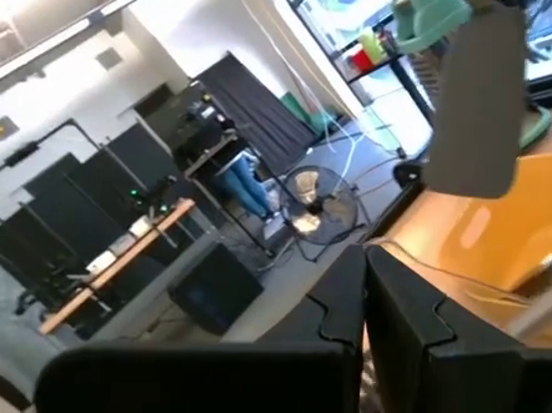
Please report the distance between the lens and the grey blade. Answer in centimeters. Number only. 24.4
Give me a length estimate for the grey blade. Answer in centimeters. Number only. 12.1
